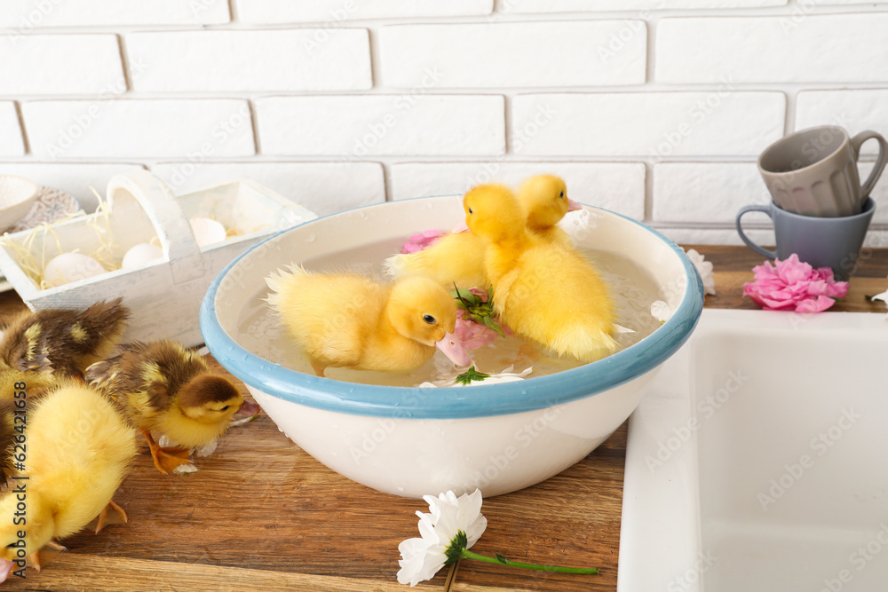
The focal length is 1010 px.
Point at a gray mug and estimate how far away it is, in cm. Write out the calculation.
Location: (815, 236)
Opposite edges: (737, 227), (861, 243)
Span in pixels = √((861 - 737)² + (243 - 227)²) = 125 px
Physical span ≈ 12.0 cm
Depth = focal length × physical span / span in pixels = 1010 × 12.0 / 125 = 97.0 cm
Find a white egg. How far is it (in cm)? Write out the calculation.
Location: (70, 269)
Opposite edges: (43, 273), (100, 264)
Span in pixels = √((100 - 43)² + (273 - 264)²) = 58 px
Physical span ≈ 5.6 cm
Depth = focal length × physical span / span in pixels = 1010 × 5.6 / 58 = 97.5 cm
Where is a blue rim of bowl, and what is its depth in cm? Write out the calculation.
Location: (466, 395)
Opposite edges: (232, 374), (690, 335)
Span in pixels = √((690 - 232)² + (374 - 335)²) = 460 px
Physical span ≈ 29.8 cm
Depth = focal length × physical span / span in pixels = 1010 × 29.8 / 460 = 65.4 cm
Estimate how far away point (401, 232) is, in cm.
94.1
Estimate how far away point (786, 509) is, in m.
0.95
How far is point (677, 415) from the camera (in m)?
0.79
